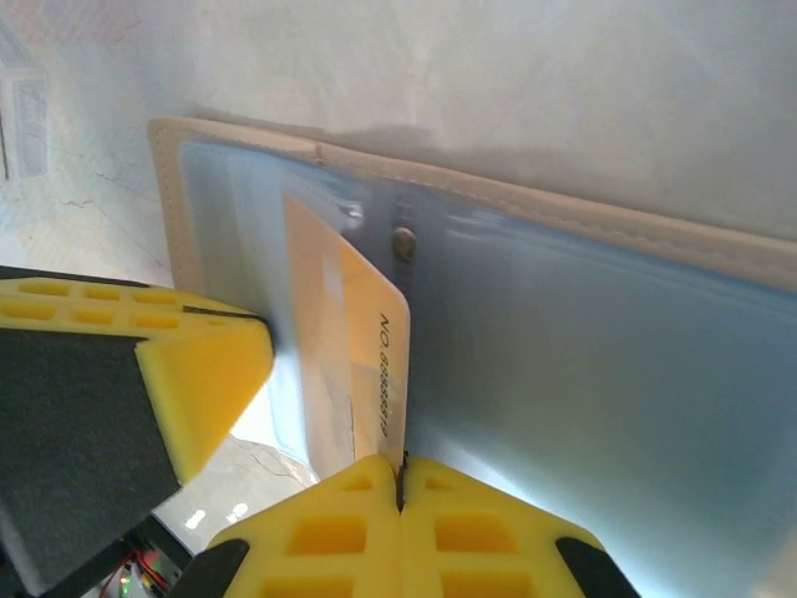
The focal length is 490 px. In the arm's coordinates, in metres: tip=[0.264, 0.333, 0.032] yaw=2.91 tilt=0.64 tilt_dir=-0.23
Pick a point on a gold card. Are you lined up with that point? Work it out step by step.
Gold card: pixel (350, 312)
Spot straight below the gripper: (454, 428)
Offset right in the image ≈ -0.019 m
Offset up in the image ≈ 0.027 m
Image right, in the arm's axes = (cos(yaw), sin(yaw)) = (cos(2.91), sin(2.91)) = (-0.973, 0.230)
Image up, in the arm's axes = (-sin(yaw), cos(yaw)) = (-0.230, -0.973)
Move = offset right × image right + offset up × image up = -0.019 × (-0.973, 0.230) + 0.027 × (-0.230, -0.973) = (0.012, -0.031) m
Target = tip + move = (0.264, 0.333) + (0.012, -0.031) = (0.276, 0.302) m
Distance to move = √(0.012² + (-0.031)²) = 0.033 m
Lined up (within 0.02 m)? 0.033 ≥ 0.02, so no
